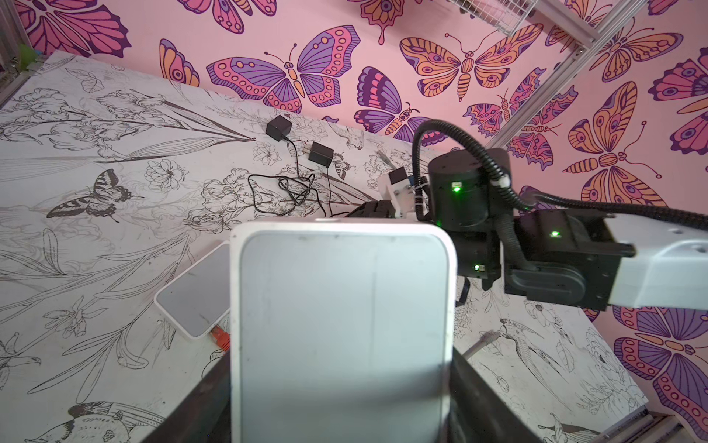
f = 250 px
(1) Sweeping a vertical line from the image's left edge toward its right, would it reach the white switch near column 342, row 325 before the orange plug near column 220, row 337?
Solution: no
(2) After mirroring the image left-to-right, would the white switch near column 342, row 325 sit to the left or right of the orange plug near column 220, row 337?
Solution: left
